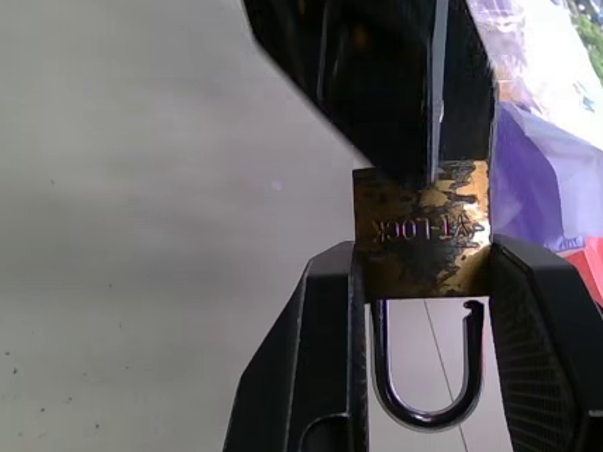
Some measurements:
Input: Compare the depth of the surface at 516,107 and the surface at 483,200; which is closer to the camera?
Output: the surface at 483,200
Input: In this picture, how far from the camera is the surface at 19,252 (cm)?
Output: roughly 19 centimetres
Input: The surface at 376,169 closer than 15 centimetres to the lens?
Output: yes
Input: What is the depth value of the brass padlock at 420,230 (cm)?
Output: roughly 9 centimetres
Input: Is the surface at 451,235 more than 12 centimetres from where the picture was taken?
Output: no
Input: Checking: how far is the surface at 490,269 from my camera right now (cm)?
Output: roughly 9 centimetres
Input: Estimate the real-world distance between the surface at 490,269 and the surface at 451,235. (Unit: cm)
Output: roughly 1 centimetre
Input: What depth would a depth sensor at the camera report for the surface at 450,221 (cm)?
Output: roughly 9 centimetres
